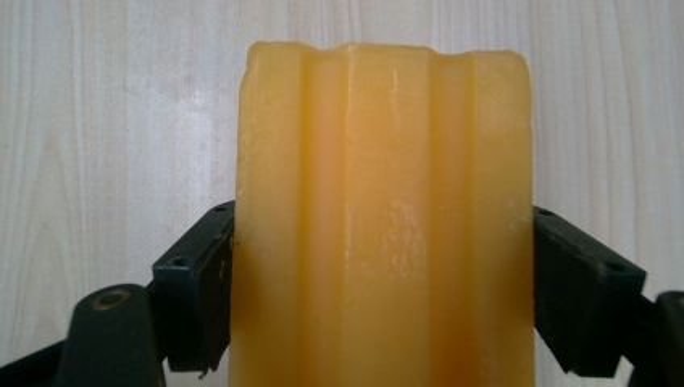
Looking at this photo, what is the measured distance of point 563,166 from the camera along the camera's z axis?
186 mm

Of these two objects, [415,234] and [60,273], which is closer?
[415,234]

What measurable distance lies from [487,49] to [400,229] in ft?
0.51

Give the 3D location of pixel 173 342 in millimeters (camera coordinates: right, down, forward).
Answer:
(-33, 29, 68)

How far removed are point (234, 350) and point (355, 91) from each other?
6.3 centimetres

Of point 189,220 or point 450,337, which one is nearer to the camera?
point 450,337

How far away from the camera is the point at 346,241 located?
0.245 feet

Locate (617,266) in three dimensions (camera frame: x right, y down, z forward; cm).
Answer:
(5.1, 1.4, 6.5)

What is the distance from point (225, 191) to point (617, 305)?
159 mm

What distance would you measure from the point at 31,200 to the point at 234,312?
16.1 centimetres

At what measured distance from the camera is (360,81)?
3.02 inches

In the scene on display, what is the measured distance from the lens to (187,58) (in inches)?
7.06

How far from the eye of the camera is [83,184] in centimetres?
17.3

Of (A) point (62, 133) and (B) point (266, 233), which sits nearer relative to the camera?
(B) point (266, 233)

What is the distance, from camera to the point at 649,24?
19.4 centimetres

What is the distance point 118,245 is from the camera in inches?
6.78

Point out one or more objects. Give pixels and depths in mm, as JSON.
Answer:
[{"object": "block", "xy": [384, 162], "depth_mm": 76}]

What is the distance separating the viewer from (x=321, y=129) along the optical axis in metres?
0.08
